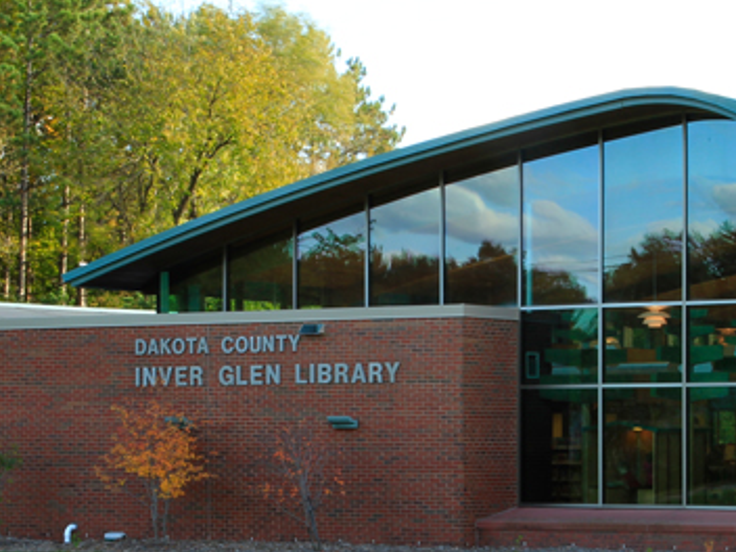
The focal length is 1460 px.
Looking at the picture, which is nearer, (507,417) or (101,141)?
(507,417)

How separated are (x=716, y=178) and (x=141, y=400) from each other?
8.61m

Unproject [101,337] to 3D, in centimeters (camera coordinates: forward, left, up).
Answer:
(2121, 390, -90)

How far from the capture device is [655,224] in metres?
20.2

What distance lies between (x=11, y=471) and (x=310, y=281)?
5342 millimetres

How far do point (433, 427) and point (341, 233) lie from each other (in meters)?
4.39

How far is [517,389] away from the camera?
20445 millimetres

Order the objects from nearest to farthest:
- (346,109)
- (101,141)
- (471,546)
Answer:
(471,546) → (101,141) → (346,109)

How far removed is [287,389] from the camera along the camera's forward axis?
19.9m

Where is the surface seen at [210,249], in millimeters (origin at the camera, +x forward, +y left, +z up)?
(23641, 2565, 422)

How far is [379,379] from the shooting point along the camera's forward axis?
1945 cm

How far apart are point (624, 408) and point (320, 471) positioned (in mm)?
4266

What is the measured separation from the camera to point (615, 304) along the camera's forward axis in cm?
2026

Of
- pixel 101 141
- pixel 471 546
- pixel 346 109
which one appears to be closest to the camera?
pixel 471 546

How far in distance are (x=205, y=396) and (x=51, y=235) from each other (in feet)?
90.1

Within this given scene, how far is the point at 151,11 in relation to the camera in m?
49.1

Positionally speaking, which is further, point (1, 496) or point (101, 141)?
point (101, 141)

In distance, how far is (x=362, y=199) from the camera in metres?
22.3

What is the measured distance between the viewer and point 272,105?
1736 inches

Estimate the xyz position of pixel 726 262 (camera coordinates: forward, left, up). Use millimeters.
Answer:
(19642, -4805, 177)

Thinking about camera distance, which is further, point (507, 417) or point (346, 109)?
point (346, 109)

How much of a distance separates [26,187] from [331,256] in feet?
81.6

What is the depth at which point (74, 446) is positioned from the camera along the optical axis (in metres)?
21.2
